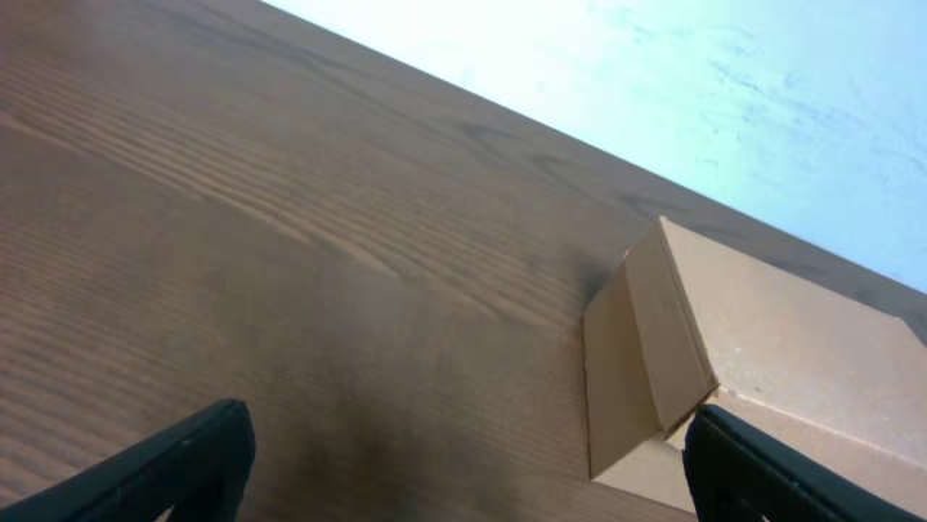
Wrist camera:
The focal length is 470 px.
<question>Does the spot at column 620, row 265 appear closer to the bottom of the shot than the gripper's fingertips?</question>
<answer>No.</answer>
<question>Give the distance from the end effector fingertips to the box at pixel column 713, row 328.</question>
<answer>17.4 cm.</answer>
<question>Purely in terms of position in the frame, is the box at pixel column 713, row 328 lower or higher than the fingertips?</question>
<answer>Higher.</answer>
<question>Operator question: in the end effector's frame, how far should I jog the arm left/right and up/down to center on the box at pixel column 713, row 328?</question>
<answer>11.8 cm right, 5.4 cm down.</answer>
